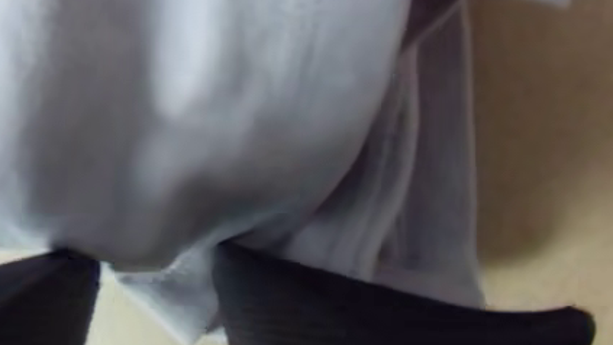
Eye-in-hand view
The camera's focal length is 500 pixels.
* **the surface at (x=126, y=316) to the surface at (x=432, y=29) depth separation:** 4.7 cm
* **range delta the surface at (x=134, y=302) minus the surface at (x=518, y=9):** 4.8 cm
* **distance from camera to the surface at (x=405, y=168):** 11.0 cm
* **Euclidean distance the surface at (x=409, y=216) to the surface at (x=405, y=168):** 1.3 cm
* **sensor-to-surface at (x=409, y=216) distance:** 11.7 cm
